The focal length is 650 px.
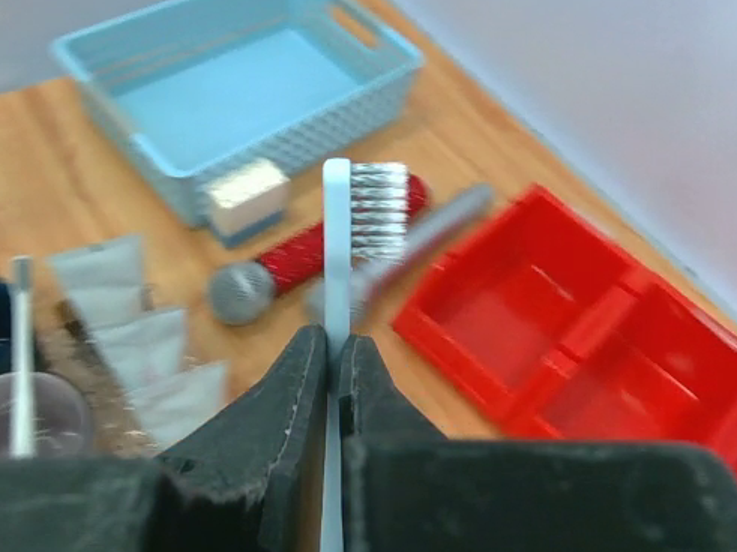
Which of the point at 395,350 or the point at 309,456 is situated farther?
the point at 395,350

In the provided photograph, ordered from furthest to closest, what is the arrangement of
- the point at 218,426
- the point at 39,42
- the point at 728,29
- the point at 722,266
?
the point at 39,42 > the point at 722,266 > the point at 728,29 > the point at 218,426

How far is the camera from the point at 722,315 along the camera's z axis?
630 mm

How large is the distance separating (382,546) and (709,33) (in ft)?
2.090

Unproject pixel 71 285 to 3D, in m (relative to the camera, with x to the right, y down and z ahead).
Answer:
(-0.167, 0.005, 0.359)

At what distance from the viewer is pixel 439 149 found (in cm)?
69.6

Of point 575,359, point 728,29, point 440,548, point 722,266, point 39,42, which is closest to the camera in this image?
point 440,548

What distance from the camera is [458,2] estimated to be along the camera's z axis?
0.766 metres

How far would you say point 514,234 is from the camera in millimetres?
582

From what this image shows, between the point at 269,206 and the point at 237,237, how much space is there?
0.131 feet

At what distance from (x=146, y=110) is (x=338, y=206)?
1.968 feet

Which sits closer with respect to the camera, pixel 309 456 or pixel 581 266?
pixel 309 456

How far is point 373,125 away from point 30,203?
338 mm

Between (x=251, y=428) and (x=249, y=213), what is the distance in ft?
1.597

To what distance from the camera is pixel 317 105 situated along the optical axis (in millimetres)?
703

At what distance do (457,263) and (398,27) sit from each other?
427 millimetres

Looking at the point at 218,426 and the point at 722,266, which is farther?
the point at 722,266

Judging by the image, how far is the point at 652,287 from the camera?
1.728ft

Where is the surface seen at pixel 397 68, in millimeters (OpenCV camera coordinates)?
(30, -217, 670)

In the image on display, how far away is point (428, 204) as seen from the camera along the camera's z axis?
0.632 meters

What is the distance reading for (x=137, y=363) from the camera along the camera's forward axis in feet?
1.191

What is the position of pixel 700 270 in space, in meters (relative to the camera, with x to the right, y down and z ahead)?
(0.337, -0.006, 0.655)

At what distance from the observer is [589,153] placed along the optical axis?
70.5 centimetres
